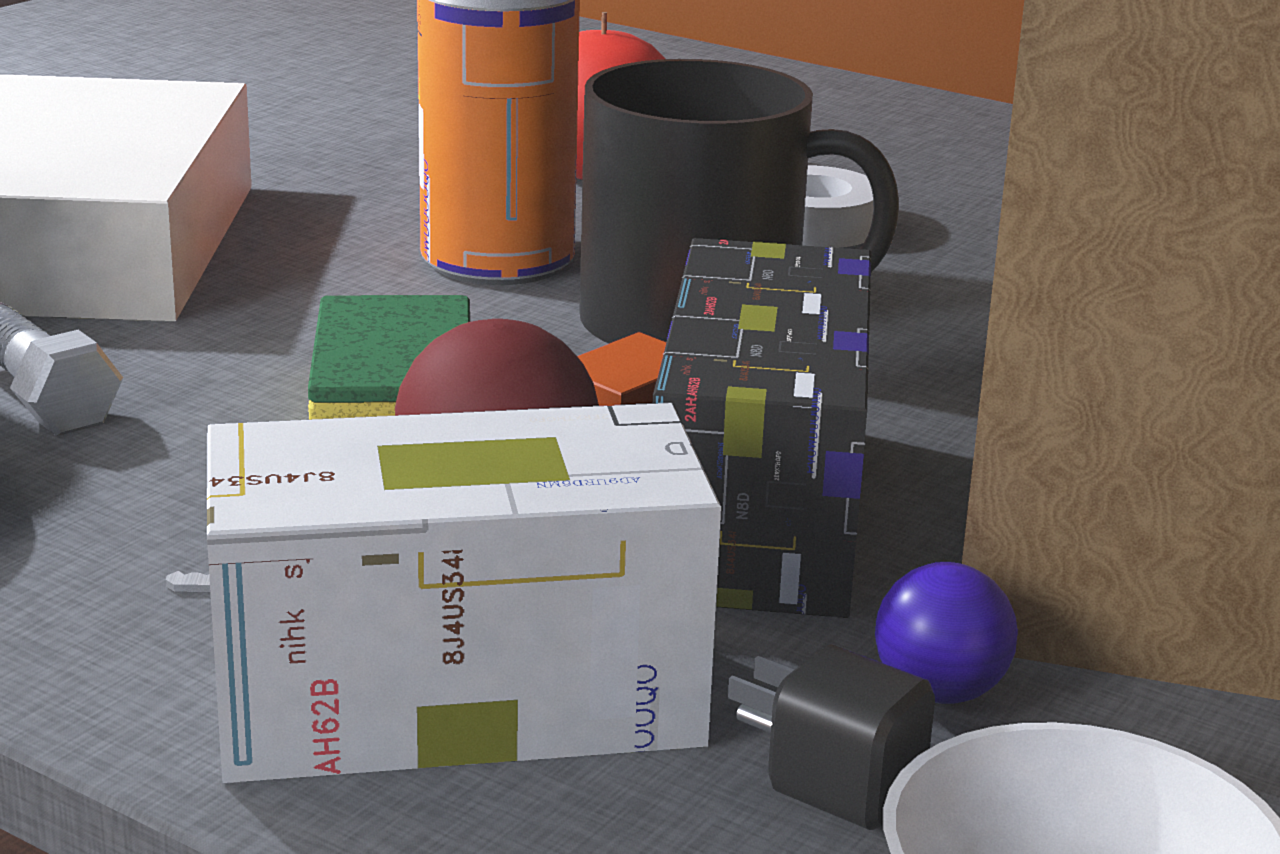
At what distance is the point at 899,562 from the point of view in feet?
2.212

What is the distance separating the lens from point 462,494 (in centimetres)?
54.3

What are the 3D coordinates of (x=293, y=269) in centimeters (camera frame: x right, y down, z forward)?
(-14.6, -6.7, 89.0)

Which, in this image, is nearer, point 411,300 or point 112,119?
point 411,300

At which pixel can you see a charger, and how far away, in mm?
[838, 728], 531 mm

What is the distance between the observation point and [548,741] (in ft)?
1.852

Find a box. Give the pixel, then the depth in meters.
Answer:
(459, 589), 0.540 meters

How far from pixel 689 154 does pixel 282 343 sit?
17.6 cm

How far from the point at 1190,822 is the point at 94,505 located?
36.4cm

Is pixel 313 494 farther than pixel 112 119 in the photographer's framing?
No

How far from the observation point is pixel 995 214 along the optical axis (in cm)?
98.3

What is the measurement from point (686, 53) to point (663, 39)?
0.032 metres

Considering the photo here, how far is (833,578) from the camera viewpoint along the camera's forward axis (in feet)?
2.084

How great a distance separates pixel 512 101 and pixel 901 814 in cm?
41.7

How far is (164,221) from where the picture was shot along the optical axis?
81.5cm

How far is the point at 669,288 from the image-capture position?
805mm

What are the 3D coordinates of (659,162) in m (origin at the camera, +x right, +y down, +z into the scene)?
(0.007, -0.099, 0.785)

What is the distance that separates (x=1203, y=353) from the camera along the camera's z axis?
0.571m

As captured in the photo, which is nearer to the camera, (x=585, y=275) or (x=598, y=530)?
(x=598, y=530)
